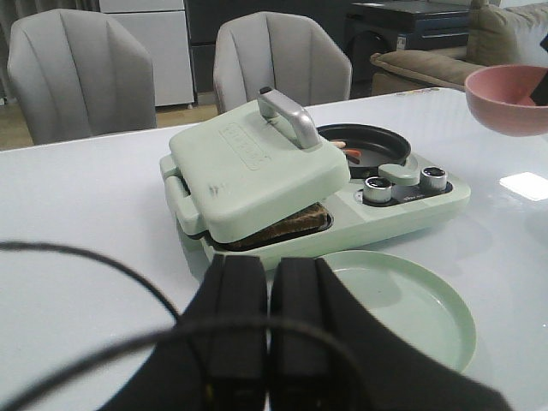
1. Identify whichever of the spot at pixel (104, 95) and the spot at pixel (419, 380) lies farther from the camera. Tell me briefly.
Probably the spot at pixel (104, 95).
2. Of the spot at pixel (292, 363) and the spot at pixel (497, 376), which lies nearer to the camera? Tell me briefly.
The spot at pixel (292, 363) sits closer.
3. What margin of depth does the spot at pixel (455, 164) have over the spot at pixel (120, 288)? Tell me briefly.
Estimated 26.3 cm.
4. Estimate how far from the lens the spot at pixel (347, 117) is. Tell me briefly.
Depth: 95.7 cm.
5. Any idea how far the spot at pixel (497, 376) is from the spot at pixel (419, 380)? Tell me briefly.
I get 37.6 cm.
